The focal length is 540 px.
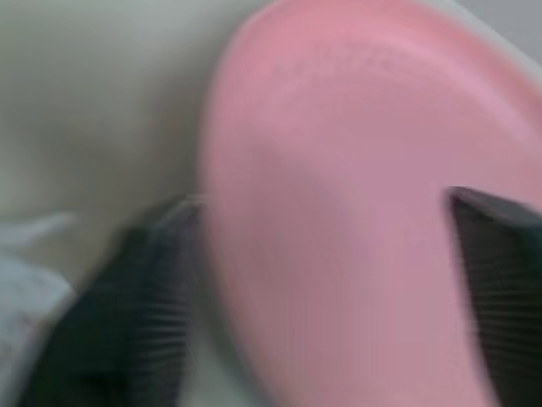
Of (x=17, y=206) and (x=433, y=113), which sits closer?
(x=17, y=206)

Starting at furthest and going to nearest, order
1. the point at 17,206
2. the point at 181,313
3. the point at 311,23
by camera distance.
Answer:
the point at 311,23 > the point at 17,206 > the point at 181,313

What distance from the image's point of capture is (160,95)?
0.603 feet

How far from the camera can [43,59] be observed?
16.8 centimetres

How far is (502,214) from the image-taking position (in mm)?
85

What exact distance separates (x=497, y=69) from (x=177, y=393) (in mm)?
244

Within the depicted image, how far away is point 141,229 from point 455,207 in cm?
5.8

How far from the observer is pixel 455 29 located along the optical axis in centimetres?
25.8

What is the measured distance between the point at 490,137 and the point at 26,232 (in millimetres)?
211

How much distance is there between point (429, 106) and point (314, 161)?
8.0 cm

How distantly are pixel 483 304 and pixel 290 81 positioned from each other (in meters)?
0.135

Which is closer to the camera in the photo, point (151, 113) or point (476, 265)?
point (476, 265)

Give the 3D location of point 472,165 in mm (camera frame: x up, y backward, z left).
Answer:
(18, -247, -92)

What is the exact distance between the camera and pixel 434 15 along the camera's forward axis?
25.2 cm

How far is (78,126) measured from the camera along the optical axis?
6.46 inches

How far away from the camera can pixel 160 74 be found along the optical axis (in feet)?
0.617

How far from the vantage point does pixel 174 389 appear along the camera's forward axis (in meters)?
0.081

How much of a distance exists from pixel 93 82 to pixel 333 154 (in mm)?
88

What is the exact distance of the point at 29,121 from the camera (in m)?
0.157

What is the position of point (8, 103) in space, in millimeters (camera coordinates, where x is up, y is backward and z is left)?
(29, -156, 77)

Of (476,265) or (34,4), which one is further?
(34,4)

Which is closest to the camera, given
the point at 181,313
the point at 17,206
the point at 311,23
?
the point at 181,313

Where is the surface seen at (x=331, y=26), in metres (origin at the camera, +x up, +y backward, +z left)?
(0.072, -0.217, -0.025)
